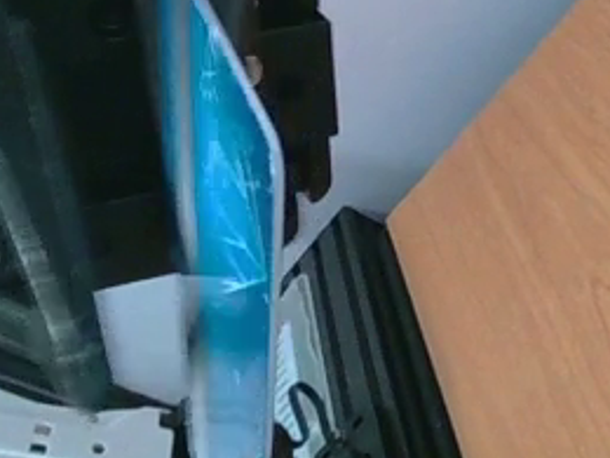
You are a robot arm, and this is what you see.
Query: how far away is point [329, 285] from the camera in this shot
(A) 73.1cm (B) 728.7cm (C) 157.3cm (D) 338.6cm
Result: (A) 73.1cm
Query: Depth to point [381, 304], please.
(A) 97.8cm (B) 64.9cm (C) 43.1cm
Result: (B) 64.9cm
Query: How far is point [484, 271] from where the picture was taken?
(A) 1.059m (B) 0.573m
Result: (B) 0.573m
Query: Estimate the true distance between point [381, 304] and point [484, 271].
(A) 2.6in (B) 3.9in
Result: (B) 3.9in
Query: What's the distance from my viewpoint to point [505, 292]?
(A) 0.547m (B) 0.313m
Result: (A) 0.547m
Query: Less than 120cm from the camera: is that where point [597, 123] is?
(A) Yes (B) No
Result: (A) Yes
